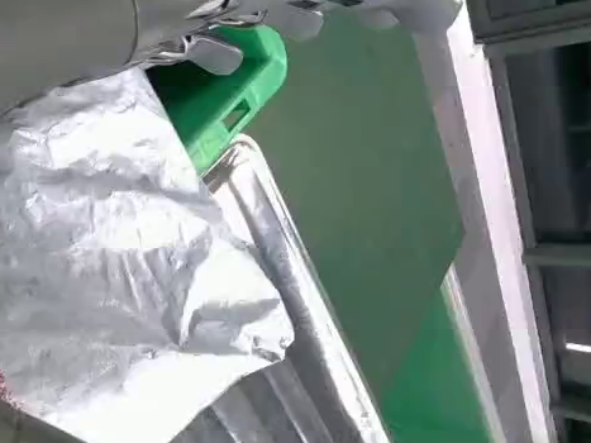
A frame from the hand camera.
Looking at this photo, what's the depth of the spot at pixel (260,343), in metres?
Approximately 0.17 m.
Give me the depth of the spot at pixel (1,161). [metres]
Approximately 0.13 m.
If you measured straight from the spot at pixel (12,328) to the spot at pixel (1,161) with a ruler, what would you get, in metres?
Approximately 0.04 m.
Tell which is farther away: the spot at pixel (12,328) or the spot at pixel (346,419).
The spot at pixel (346,419).
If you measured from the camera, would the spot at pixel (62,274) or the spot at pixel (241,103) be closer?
The spot at pixel (62,274).
